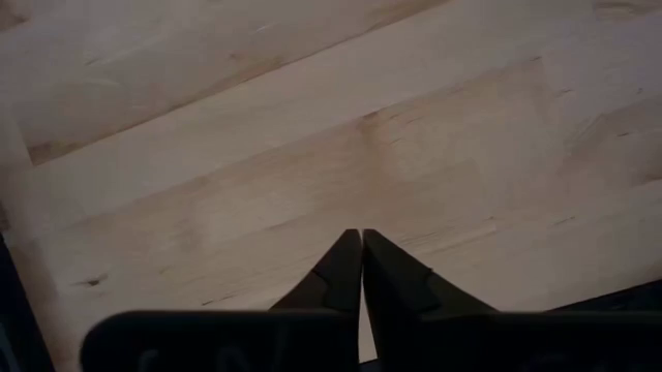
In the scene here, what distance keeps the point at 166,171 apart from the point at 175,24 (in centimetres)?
9.6

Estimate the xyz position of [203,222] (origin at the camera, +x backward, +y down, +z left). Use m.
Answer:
(-0.223, 0.022, 0.087)

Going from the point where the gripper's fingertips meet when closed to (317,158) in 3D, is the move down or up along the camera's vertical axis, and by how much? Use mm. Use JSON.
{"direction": "up", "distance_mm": 38}

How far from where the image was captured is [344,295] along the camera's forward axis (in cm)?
6.3

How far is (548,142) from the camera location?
196 millimetres

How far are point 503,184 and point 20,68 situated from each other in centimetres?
33.0

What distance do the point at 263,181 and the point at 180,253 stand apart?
0.253 feet

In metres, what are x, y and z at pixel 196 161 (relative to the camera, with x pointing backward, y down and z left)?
(-0.220, -0.018, 0.091)

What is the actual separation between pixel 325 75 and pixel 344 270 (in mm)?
160

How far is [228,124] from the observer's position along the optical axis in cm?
21.6

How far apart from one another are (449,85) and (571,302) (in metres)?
0.151

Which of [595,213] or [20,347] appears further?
[20,347]

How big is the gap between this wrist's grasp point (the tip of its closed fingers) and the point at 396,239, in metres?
0.106

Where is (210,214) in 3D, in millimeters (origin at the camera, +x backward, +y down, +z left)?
(-222, 17, 82)

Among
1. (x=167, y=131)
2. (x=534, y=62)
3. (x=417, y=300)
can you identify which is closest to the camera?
(x=417, y=300)

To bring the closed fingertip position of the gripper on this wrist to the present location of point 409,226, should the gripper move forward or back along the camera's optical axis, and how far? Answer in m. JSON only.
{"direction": "forward", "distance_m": 0.099}

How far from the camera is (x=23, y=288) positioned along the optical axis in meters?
0.242

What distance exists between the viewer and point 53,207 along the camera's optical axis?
0.769 feet

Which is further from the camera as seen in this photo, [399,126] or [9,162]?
[9,162]

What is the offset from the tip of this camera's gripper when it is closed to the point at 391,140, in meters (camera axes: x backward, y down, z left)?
(-0.096, -0.049, -0.026)

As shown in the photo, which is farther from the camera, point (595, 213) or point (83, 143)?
point (83, 143)

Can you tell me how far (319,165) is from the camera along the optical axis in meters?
0.212

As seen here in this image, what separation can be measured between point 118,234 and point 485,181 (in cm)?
24.6

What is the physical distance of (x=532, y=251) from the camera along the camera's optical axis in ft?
0.663

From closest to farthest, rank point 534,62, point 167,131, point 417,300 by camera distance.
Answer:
1. point 417,300
2. point 534,62
3. point 167,131

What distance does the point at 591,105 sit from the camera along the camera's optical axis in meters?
0.192

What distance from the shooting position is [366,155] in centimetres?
20.8
